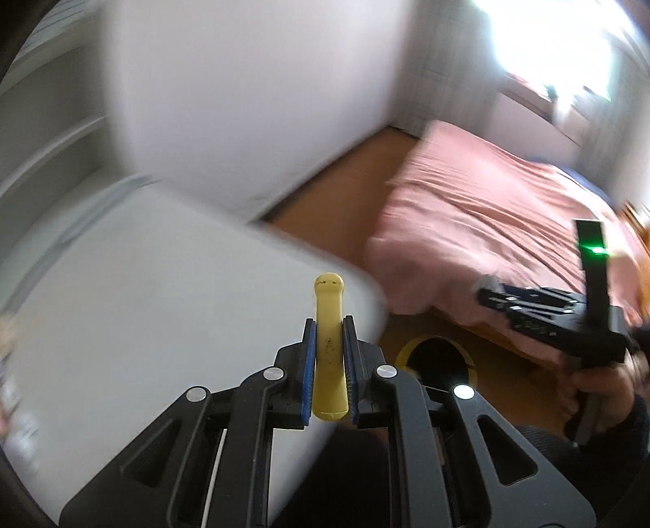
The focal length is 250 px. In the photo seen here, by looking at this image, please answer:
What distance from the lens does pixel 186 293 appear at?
20.4 centimetres

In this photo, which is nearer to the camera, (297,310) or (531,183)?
(297,310)

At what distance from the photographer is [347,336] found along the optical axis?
0.102 m

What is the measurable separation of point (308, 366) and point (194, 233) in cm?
23.0

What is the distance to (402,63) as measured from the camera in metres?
1.808

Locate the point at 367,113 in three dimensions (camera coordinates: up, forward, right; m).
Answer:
(1.189, 1.701, 0.325)

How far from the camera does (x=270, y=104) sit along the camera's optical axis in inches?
31.33

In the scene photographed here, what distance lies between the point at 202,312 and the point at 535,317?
0.285 meters

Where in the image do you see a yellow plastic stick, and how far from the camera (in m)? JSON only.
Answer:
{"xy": [328, 320], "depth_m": 0.124}

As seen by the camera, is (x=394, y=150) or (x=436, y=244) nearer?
(x=436, y=244)

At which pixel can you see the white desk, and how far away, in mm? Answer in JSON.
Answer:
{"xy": [142, 304], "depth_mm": 187}

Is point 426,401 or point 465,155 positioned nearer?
point 426,401

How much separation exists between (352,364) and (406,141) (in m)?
2.810

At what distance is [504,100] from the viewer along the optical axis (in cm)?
166.0

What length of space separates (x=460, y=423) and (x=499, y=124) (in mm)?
2970

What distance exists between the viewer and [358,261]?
3.731 feet

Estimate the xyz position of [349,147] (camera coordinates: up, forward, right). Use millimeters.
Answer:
(892, 1759, 181)

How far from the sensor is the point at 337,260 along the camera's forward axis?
1.125 metres

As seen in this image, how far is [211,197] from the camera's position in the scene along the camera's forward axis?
785 mm
